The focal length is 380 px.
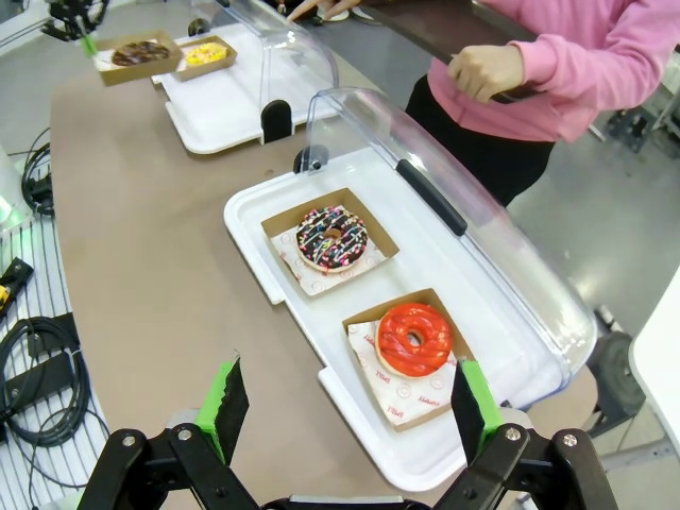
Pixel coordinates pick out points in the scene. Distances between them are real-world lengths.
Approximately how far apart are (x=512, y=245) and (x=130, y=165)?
592mm

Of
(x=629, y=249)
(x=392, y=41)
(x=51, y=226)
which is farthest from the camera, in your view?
(x=392, y=41)

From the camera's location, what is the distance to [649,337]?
1.748 ft

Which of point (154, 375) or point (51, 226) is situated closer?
point (154, 375)

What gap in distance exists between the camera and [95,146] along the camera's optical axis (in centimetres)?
59.1

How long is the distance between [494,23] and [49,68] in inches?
120.45

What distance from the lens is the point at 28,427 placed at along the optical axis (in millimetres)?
448

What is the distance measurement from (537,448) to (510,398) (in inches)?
15.85

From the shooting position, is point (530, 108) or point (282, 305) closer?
point (282, 305)

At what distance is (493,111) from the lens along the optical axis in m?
0.671

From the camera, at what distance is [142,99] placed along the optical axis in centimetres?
67.1

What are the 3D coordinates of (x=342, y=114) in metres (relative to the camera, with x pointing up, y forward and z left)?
(0.169, 0.413, -0.002)

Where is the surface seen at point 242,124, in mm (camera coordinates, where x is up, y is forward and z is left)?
(248, 643, 175)

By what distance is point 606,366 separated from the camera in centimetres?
103.8

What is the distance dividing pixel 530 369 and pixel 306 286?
0.323 m

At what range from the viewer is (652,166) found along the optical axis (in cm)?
253.4

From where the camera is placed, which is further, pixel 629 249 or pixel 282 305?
pixel 629 249

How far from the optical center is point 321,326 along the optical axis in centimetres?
45.8

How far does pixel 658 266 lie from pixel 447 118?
215.0cm

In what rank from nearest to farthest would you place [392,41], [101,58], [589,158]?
[101,58]
[589,158]
[392,41]

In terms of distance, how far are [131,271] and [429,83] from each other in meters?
0.727

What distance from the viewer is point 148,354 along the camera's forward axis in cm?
42.3

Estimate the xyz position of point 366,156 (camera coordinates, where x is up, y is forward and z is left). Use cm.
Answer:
(17.4, 61.0, -4.1)
